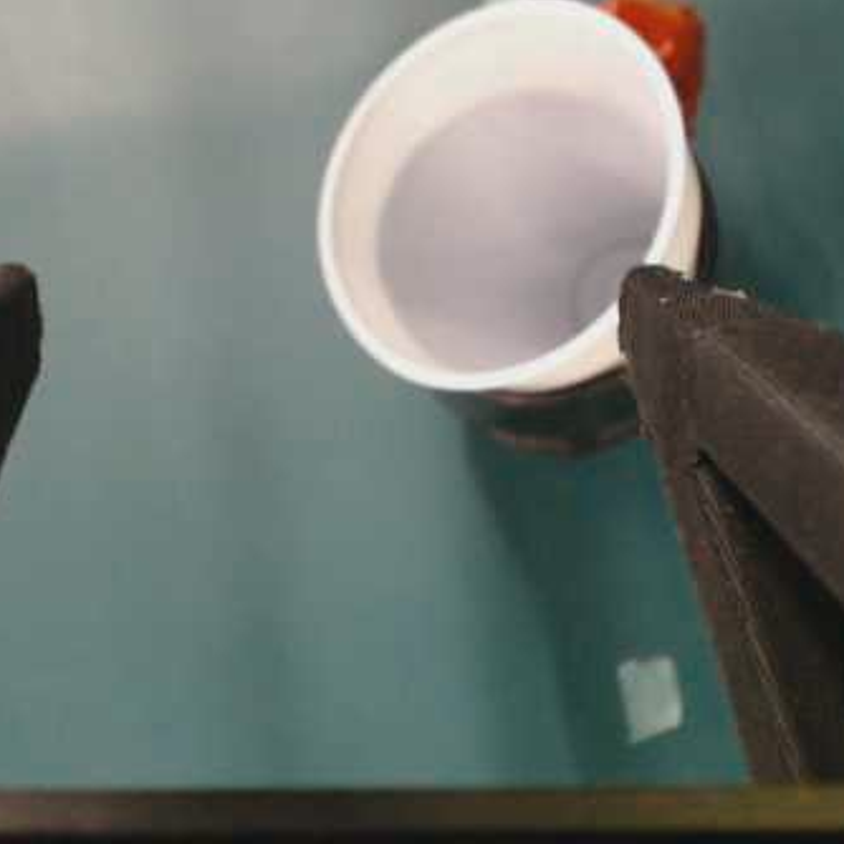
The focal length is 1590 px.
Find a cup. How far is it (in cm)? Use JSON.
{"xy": [514, 168], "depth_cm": 35.9}
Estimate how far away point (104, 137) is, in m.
0.434
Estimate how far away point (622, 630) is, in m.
0.365
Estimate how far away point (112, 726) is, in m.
0.379
